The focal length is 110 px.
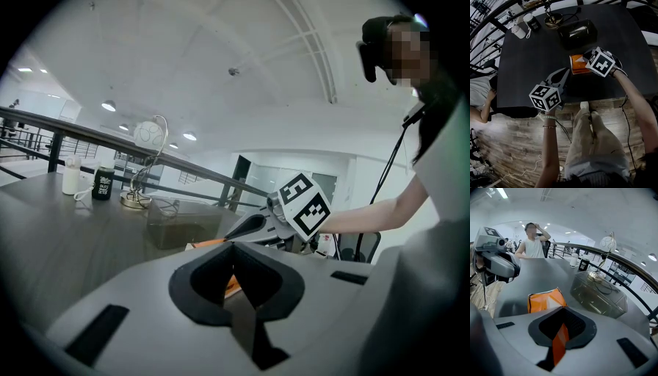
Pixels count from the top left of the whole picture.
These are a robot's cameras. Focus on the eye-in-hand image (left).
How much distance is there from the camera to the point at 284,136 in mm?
2468

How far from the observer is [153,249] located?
0.663 ft

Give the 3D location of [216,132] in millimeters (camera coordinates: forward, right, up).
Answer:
(4367, -748, 2359)

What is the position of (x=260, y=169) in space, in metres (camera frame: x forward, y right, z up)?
(5.025, 1.256, 0.850)

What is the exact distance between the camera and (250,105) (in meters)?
2.969

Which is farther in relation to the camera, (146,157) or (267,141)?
(267,141)

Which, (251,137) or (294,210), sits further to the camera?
(251,137)

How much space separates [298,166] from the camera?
3789mm

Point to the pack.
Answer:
(231, 283)

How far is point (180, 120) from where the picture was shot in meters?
4.249

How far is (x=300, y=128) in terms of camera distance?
220.6 cm

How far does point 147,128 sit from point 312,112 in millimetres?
3167

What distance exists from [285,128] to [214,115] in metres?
2.692

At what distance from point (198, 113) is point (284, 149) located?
346.5 cm

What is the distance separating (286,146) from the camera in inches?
94.80

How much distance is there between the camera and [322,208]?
13.0 centimetres

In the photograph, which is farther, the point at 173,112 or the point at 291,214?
the point at 173,112

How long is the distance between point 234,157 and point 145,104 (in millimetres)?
4311
